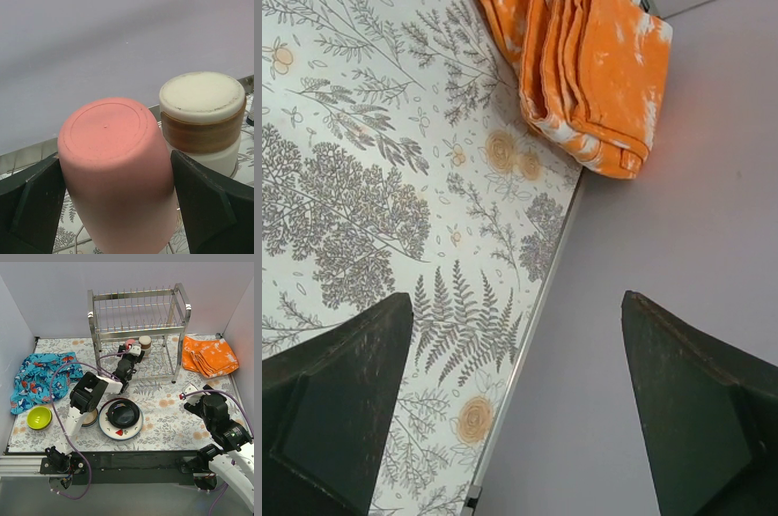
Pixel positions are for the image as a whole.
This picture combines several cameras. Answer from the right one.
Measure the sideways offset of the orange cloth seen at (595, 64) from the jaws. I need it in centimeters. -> 6.9 to the right
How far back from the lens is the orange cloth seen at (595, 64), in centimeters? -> 41.3
